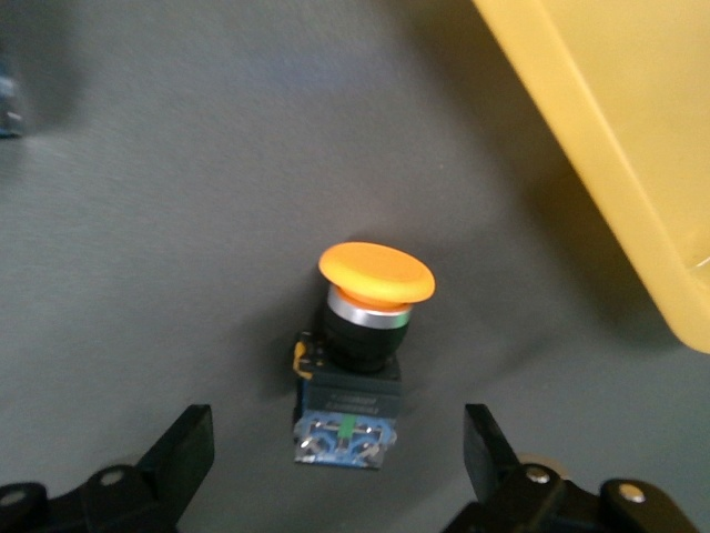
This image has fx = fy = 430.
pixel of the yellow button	column 361, row 353
